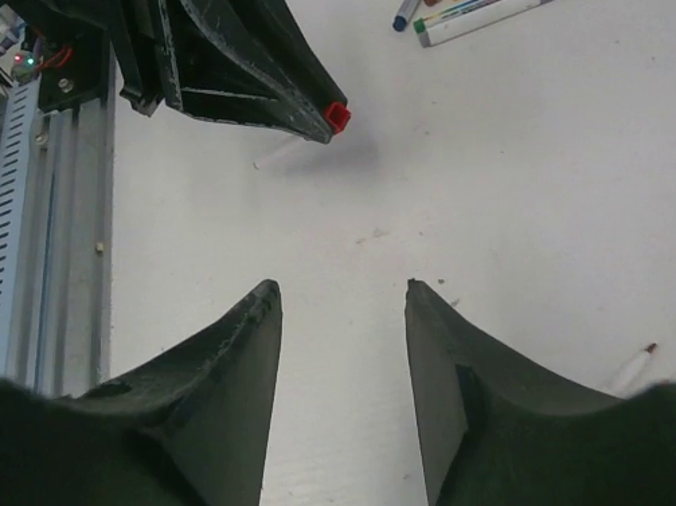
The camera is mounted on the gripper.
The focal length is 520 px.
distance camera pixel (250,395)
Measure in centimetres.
Its depth is about 10.3 centimetres.
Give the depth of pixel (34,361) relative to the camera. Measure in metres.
Somewhere near 0.385 metres.
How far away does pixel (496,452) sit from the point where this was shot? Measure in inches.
Close to 2.4 inches.
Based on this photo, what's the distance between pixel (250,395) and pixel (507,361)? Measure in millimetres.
Around 49 millimetres.
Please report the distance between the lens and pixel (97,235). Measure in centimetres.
That's 41.7 centimetres.
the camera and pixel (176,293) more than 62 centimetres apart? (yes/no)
no
